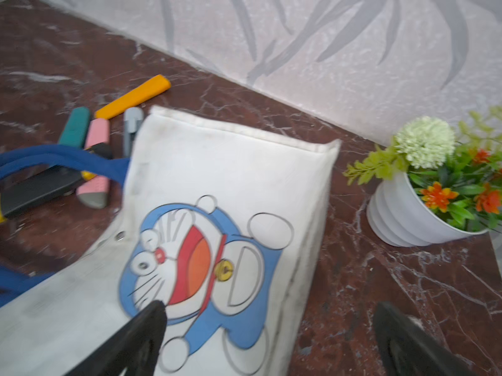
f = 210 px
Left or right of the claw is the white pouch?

The answer is left.

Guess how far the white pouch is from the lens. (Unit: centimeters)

About 23 centimetres.

